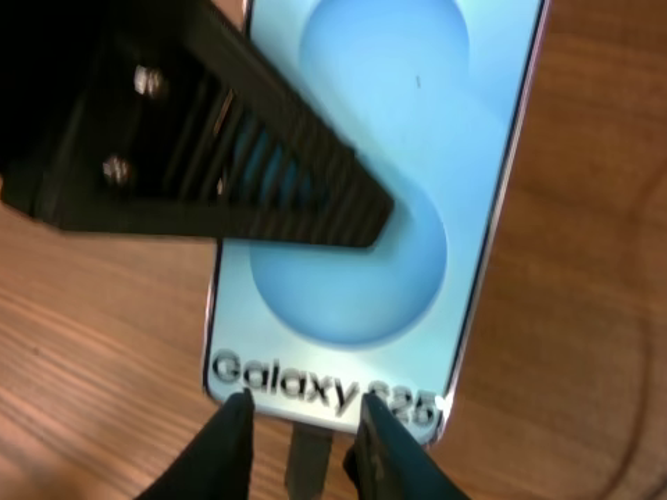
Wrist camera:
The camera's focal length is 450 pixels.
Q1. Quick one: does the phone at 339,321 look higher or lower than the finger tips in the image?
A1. higher

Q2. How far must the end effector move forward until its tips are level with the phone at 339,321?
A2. 3 cm

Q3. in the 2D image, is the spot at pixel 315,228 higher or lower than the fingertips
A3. higher

